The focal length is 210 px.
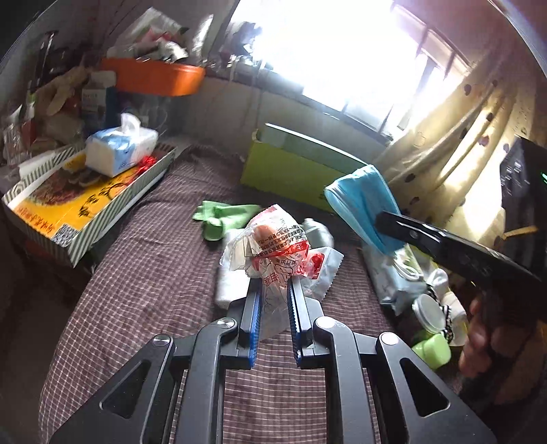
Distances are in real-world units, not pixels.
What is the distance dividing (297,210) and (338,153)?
141 millimetres

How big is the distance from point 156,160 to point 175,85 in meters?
0.179

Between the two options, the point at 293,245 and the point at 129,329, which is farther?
the point at 129,329

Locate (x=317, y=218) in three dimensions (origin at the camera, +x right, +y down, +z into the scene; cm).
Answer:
(9.0, -2.2, 41.4)

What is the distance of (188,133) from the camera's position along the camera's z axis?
0.558 meters

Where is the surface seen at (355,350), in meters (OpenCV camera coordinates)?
(0.030, 0.043, 0.062)

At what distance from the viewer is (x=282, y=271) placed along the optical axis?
11.7cm

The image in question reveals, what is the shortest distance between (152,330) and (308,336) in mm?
156

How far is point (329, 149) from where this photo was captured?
37.8 centimetres

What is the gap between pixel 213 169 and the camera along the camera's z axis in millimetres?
413

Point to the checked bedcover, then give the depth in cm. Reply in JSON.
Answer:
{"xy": [144, 273], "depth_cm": 19.3}

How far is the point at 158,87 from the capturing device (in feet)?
1.094

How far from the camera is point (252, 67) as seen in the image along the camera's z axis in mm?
473

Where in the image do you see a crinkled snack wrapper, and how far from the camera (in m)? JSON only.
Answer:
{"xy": [274, 246], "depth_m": 0.115}

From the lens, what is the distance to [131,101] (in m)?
0.360

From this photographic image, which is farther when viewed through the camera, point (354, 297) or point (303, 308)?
point (354, 297)

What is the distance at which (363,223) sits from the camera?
0.588 feet

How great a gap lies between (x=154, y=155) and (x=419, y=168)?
0.744 m

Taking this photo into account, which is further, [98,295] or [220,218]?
[220,218]
